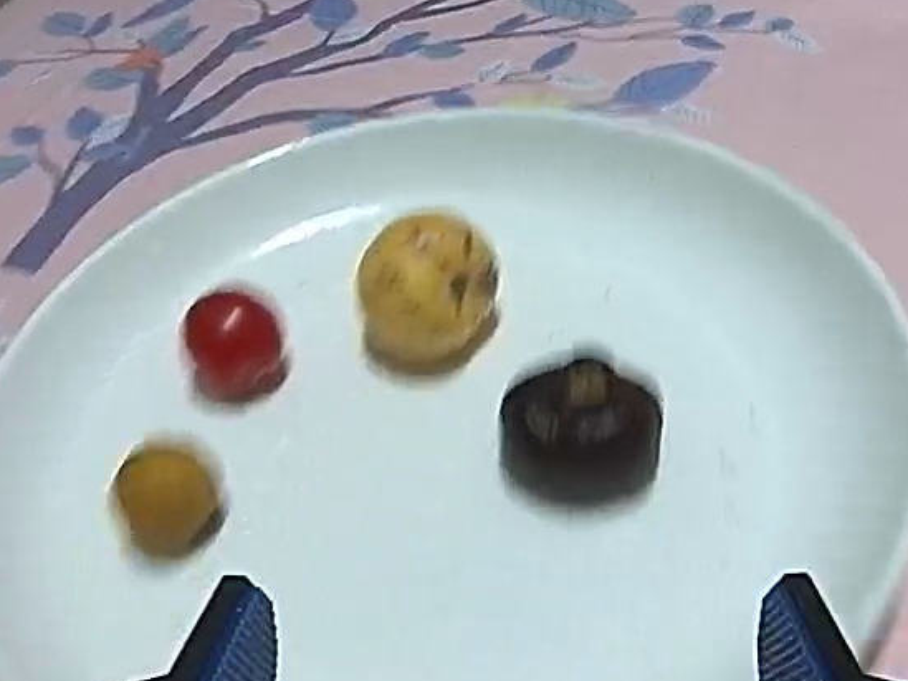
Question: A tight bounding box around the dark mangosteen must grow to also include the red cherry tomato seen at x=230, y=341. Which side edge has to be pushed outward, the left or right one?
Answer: left

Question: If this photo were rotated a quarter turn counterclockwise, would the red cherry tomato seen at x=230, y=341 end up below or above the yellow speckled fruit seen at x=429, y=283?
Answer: below

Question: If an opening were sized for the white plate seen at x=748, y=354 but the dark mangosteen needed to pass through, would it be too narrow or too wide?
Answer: too wide

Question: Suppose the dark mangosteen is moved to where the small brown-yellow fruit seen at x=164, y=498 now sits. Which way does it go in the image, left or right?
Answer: left

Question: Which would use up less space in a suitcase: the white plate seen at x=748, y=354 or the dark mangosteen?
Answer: the dark mangosteen

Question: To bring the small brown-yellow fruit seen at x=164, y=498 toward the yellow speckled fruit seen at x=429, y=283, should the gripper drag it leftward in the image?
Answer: no

